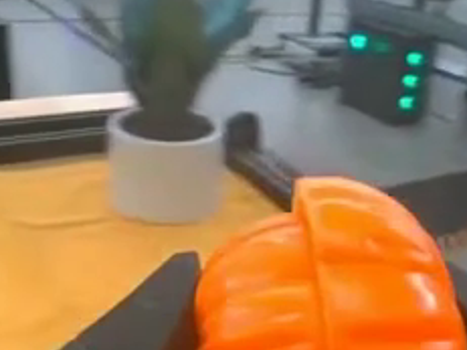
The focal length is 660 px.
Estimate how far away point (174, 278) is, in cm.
9.5
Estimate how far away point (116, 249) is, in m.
0.51
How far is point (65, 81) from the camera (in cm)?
333.8
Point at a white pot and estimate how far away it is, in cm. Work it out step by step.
Location: (166, 175)
Edges: (110, 166), (223, 166)
Size in pixels = 223 - 110 = 113 px
Actual size ~ 9.4 cm
Distance from the camera = focal length * actual size / size in pixels = 660 * 9.4 / 113 = 54.9 cm
